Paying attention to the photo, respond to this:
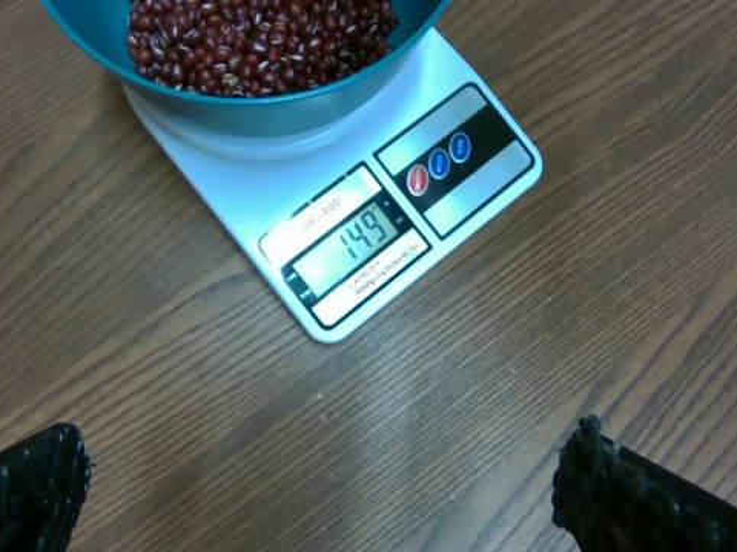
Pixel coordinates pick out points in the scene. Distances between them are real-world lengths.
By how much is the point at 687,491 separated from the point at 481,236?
20.5 centimetres

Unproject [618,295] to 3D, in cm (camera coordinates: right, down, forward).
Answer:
(13.0, 1.0, 27.1)

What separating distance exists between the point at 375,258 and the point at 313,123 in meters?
0.070

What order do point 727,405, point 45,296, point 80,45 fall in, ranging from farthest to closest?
point 727,405 → point 45,296 → point 80,45

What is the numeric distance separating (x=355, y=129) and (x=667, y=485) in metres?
0.210

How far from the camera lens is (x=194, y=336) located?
0.805 ft

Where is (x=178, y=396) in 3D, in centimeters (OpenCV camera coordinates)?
(-9.4, 5.9, 23.9)

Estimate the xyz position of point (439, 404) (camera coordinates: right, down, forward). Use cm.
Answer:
(3.5, 6.4, 25.0)

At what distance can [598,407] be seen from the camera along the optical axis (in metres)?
0.258

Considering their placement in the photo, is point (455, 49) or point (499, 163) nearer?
point (499, 163)

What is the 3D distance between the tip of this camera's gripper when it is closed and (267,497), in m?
0.161

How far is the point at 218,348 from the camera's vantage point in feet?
0.804

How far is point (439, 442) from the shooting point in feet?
0.810

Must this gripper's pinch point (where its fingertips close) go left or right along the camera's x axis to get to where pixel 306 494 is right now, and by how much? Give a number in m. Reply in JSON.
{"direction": "left", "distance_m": 0.022}

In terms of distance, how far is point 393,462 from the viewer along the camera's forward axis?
9.56 inches

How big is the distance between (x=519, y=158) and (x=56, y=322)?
0.825ft

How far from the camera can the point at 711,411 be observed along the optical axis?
10.37 inches

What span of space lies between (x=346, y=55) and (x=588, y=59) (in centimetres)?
15.8

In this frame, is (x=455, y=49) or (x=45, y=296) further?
(x=455, y=49)

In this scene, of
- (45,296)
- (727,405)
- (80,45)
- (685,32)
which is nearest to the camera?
(80,45)

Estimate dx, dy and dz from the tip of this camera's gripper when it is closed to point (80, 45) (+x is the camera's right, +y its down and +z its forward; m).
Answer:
(-0.088, -0.111, 0.064)

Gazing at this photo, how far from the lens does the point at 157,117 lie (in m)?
0.232

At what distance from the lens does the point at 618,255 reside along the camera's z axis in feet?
0.904

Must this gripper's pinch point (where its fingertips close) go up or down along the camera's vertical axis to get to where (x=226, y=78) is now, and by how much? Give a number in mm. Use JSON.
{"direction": "up", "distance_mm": 119}

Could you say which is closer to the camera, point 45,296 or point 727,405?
point 45,296

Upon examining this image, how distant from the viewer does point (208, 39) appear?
0.702 ft

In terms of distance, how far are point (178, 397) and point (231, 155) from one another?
12.1 centimetres
